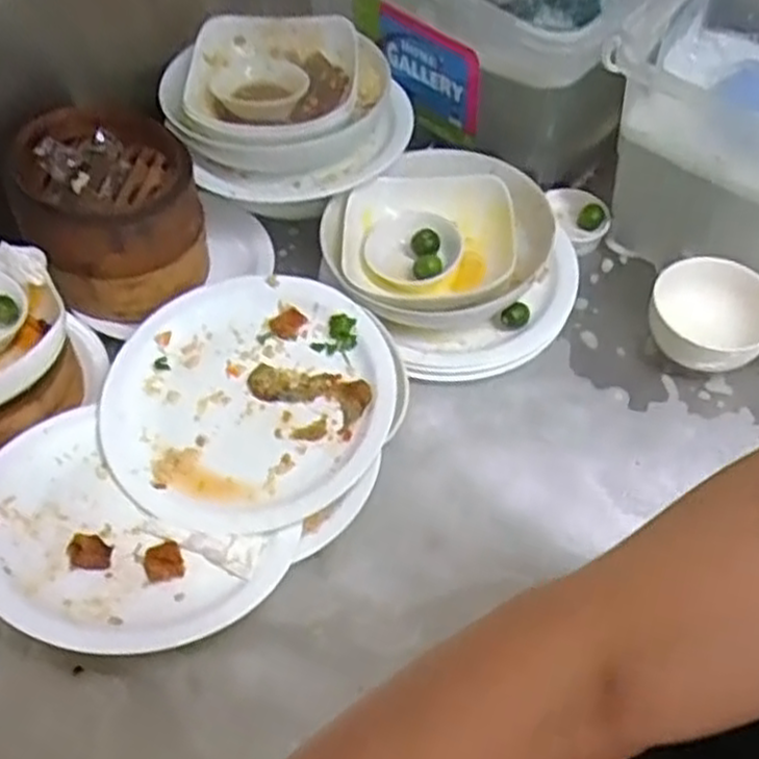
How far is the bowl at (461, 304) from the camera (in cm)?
73.4
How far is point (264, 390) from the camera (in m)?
0.628
